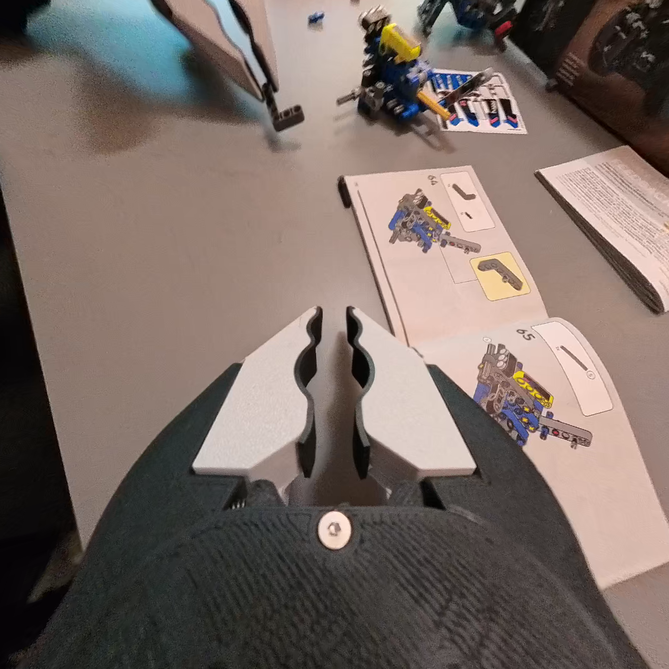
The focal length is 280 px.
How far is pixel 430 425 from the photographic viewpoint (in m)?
0.07

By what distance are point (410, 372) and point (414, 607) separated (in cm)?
5.8

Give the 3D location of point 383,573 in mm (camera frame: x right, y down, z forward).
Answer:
(8, 38, 45)

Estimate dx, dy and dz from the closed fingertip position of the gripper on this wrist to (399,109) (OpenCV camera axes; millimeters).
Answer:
(52, -164, 70)

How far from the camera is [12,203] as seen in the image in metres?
0.18

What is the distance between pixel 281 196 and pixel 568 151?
249 mm

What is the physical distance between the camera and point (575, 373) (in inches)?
6.02

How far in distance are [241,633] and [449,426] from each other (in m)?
0.06

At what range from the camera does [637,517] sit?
0.14 metres

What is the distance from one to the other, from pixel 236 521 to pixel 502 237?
226 millimetres

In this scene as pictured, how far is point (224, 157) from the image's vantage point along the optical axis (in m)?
0.21

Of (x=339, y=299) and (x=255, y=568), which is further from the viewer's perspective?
(x=339, y=299)

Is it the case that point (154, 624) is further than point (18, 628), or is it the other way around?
point (18, 628)

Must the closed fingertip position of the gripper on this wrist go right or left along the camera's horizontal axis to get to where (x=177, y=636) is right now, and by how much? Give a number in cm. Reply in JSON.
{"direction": "left", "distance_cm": 2.2}

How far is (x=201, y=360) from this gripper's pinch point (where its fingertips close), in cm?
7.9

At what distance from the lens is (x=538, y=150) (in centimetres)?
23.8

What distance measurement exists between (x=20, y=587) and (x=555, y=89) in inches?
22.70

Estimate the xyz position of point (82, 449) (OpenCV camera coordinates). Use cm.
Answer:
(-12.1, 5.5, 13.5)

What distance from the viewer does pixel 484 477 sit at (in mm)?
62

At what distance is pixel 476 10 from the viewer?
0.895ft

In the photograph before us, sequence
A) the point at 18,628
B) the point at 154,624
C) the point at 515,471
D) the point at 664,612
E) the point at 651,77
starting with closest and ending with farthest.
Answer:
1. the point at 154,624
2. the point at 515,471
3. the point at 664,612
4. the point at 18,628
5. the point at 651,77

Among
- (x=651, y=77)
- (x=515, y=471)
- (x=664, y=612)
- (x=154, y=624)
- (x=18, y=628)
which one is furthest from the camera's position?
(x=651, y=77)

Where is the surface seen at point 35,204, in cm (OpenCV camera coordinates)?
(-19.1, -8.3, 17.9)

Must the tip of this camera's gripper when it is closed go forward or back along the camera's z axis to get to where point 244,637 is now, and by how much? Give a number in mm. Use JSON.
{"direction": "back", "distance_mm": 114}

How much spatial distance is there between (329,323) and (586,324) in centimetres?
16.7

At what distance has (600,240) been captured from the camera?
0.20 m

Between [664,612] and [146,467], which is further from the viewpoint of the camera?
[664,612]
